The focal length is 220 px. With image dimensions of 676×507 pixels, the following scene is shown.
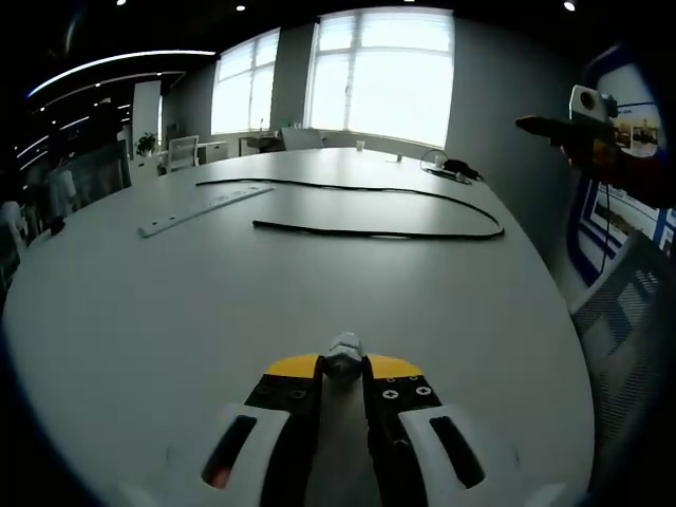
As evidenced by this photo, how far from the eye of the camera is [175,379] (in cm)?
9.9

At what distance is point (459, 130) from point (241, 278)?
2.346 meters

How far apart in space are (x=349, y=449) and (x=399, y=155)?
154.0cm

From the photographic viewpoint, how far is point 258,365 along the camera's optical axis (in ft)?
0.409

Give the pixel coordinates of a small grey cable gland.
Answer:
(343, 354)

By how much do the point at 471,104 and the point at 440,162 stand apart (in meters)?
0.937

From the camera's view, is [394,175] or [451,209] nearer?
[451,209]

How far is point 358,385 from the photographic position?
122mm

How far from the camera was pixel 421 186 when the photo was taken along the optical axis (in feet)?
2.131

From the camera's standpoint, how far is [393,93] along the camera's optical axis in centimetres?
195.2

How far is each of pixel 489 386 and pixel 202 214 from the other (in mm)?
429

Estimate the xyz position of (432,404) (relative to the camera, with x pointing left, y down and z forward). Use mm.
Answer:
(-32, 52, 62)

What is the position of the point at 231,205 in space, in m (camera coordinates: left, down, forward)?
(0.197, -0.093, 0.361)

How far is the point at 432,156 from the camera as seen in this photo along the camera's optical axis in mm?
2013

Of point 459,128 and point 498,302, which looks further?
point 459,128

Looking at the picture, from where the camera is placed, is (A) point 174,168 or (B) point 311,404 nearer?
(B) point 311,404

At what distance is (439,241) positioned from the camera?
308 mm

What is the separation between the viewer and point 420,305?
0.621ft
